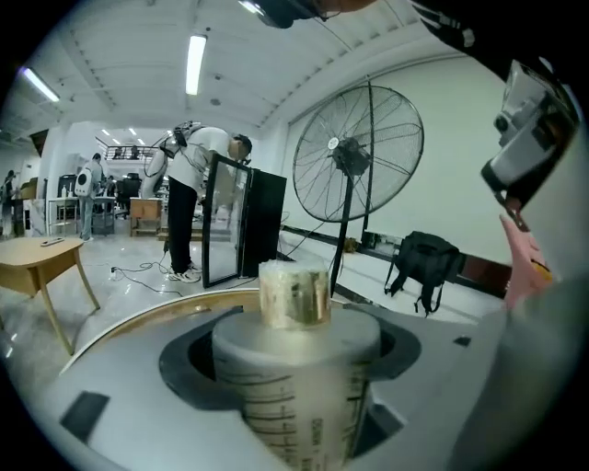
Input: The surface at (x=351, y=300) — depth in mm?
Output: 1238
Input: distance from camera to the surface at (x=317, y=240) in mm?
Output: 1965
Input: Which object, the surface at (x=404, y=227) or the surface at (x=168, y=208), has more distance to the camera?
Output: surface at (x=404, y=227)
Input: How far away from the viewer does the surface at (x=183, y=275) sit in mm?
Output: 1028
